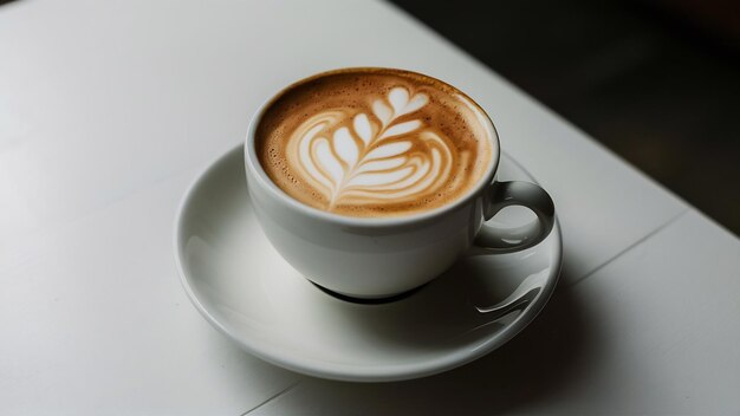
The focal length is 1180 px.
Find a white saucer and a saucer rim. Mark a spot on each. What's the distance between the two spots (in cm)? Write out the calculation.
White saucer: at (338, 324), depth ≈ 47.4 cm
Saucer rim: at (350, 368), depth ≈ 43.9 cm
Offset across the image ≈ 1.4 cm
Depth offset = 47.4 - 43.9 = 3.5 cm
Total distance = sqrt(offset across the image^2 + depth offset^2) = sqrt(1.4^2 + 3.5^2) = 3.8 cm
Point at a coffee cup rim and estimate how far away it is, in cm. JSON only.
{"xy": [365, 220], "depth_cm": 43.9}
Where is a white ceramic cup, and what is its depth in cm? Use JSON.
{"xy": [389, 239], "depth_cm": 44.3}
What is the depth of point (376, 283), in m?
0.462
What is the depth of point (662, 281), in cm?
51.5
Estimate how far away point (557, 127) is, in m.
0.597
